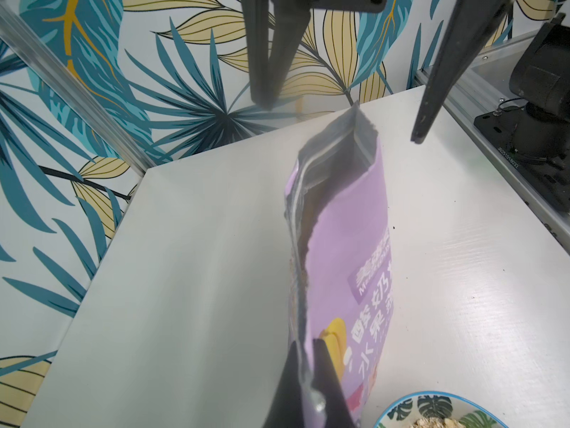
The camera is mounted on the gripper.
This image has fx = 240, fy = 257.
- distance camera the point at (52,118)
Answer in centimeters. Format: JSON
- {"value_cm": 52.2}
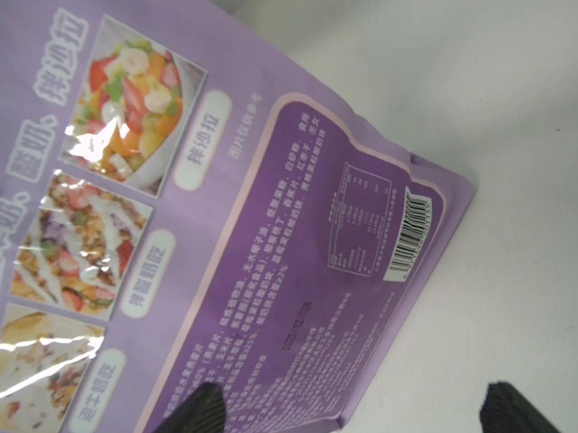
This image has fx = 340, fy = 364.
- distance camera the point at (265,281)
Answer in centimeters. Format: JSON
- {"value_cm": 13.5}
